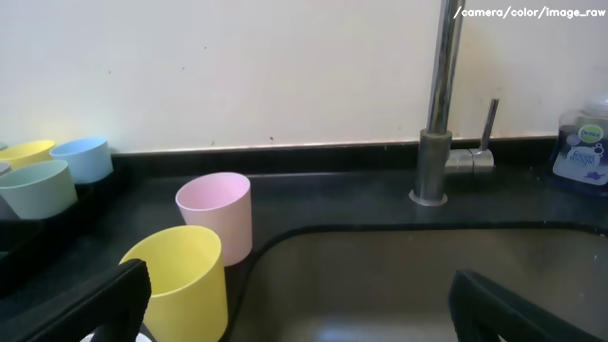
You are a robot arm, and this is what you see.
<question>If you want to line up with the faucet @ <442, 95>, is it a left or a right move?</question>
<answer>right</answer>
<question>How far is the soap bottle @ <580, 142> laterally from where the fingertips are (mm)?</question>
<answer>337 to the right</answer>
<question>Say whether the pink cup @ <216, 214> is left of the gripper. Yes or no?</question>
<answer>Yes.</answer>
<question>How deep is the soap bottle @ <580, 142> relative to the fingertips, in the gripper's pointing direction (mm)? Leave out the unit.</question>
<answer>286</answer>
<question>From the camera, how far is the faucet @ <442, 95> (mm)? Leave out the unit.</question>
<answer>342</answer>
